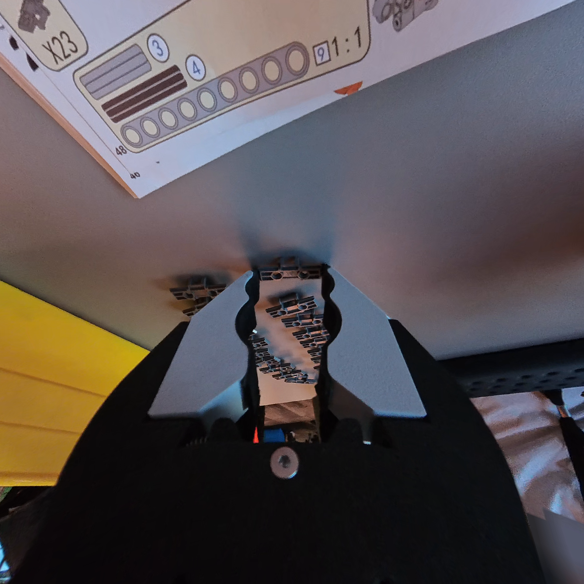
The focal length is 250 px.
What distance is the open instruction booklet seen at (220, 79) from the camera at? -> 80 millimeters
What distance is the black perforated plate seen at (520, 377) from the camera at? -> 250 millimeters
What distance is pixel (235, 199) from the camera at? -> 116 millimeters
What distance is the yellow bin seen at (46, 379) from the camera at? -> 159 millimeters
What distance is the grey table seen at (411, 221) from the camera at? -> 127 millimeters
